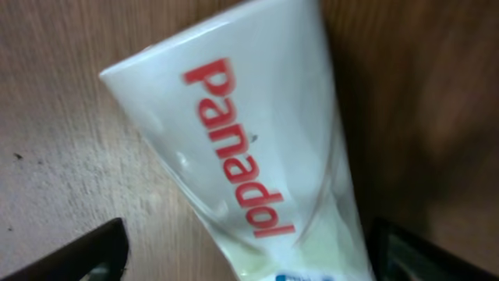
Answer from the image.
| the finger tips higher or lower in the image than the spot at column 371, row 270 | higher |
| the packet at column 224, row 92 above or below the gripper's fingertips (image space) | above |
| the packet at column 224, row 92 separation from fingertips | 5.9 cm |
